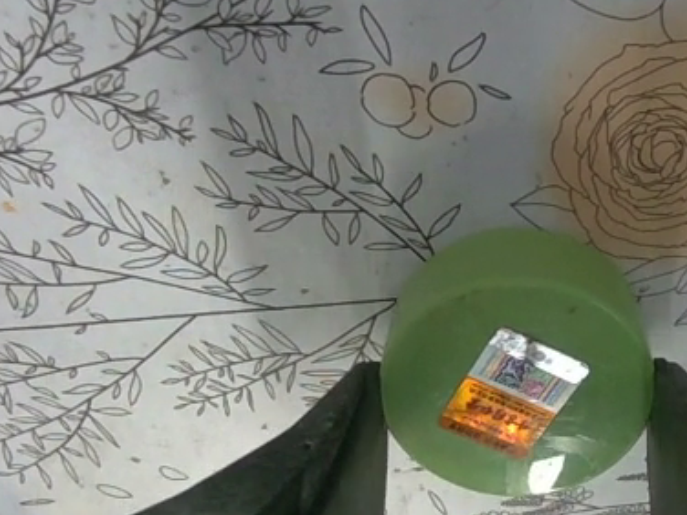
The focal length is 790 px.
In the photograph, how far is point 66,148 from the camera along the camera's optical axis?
0.494 feet

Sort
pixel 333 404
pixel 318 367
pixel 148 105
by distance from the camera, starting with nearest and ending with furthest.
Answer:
pixel 333 404
pixel 148 105
pixel 318 367

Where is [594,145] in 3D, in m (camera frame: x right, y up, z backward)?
(0.043, 0.019, -0.131)

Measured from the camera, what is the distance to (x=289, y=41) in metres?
0.133

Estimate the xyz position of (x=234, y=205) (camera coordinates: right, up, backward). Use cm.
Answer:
(-1.8, 0.9, -15.0)

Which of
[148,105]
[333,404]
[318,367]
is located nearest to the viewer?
[333,404]

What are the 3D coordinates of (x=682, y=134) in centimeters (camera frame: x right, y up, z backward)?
(5.7, 2.1, -12.7)

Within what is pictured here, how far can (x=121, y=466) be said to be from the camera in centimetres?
18.7

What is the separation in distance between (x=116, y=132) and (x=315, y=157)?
1.33 inches

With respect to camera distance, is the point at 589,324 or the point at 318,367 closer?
the point at 589,324

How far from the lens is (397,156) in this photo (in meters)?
0.139

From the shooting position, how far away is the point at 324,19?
0.427 ft

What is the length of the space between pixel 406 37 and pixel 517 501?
0.106 meters

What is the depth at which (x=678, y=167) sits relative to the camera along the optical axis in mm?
130

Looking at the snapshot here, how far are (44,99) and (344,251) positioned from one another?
0.181 feet

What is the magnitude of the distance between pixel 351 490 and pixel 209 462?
8.3 centimetres

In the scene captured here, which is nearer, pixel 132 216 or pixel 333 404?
pixel 333 404

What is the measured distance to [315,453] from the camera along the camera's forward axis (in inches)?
3.93

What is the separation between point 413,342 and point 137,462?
0.083 m

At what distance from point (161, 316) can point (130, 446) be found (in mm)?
37

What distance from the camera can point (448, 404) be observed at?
13.8 centimetres

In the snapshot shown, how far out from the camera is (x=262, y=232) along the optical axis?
152mm

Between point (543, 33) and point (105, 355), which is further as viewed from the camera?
point (105, 355)
